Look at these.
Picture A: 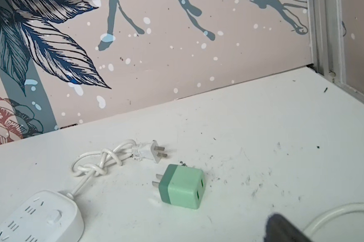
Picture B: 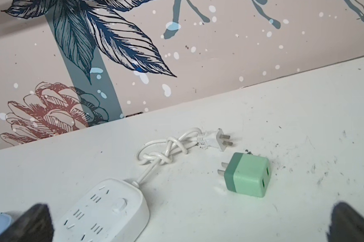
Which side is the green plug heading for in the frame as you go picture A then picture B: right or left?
Right
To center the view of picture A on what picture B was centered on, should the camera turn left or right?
Left
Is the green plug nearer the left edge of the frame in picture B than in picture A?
No
